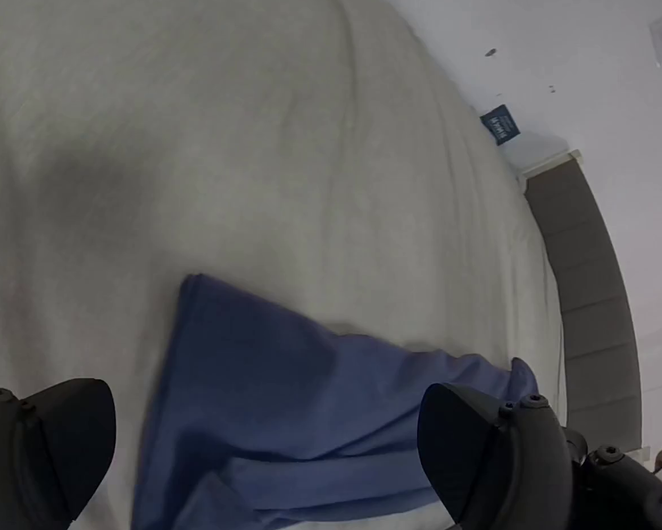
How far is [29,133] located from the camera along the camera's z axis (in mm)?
89

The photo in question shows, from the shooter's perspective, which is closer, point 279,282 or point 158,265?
point 158,265

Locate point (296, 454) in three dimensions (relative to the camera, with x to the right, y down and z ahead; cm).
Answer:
(-1.5, 10.4, 15.9)

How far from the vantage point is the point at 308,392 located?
0.167 m

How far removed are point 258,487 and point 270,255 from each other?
0.411 ft

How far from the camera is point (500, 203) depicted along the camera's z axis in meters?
0.726

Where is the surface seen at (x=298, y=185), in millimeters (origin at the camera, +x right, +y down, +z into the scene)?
(-21, -52, 208)

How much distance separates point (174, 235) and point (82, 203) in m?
0.045

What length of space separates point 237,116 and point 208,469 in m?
0.199

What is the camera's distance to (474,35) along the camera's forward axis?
85.6 centimetres

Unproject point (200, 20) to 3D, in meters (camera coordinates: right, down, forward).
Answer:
(-0.089, -0.179, 0.177)

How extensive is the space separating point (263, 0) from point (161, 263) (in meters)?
0.282

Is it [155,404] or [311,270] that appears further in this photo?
[311,270]

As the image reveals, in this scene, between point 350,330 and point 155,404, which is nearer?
point 155,404

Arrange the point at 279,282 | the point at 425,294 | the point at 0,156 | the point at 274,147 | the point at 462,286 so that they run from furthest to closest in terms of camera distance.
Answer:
the point at 462,286, the point at 425,294, the point at 274,147, the point at 279,282, the point at 0,156

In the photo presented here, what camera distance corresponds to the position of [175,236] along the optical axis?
139 millimetres

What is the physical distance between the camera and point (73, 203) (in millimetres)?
104

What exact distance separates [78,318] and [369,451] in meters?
0.191

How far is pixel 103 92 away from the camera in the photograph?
0.390 feet

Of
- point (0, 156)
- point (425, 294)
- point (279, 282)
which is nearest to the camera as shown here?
point (0, 156)

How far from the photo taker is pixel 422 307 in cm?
29.9

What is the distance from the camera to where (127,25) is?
132mm

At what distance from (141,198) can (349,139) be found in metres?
0.193
